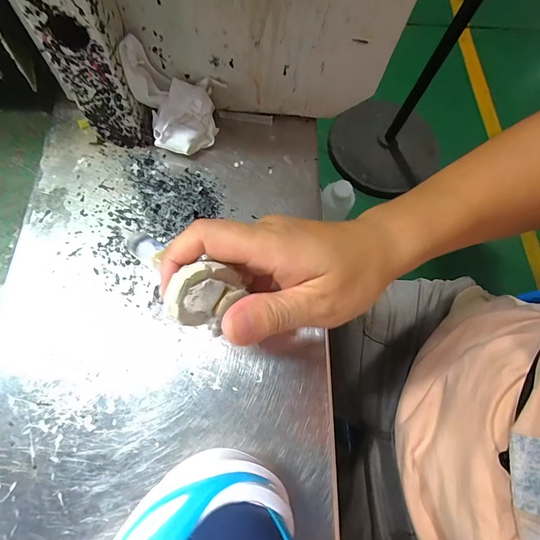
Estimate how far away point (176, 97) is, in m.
0.23
